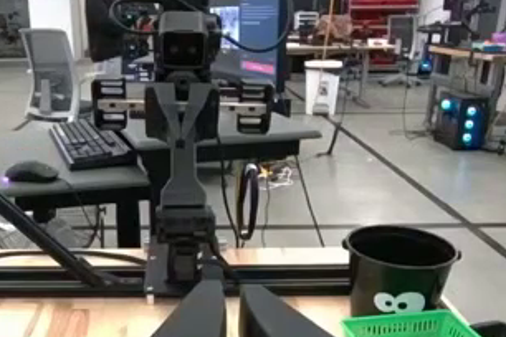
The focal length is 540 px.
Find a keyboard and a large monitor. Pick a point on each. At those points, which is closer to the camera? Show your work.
Keyboard: at (93, 149), depth ≈ 131.4 cm
Large monitor: at (248, 4), depth ≈ 107.3 cm
Depths: 107.3 < 131.4
Answer: large monitor
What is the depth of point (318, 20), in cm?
527.0
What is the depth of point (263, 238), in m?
3.038
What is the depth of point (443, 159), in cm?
454.9
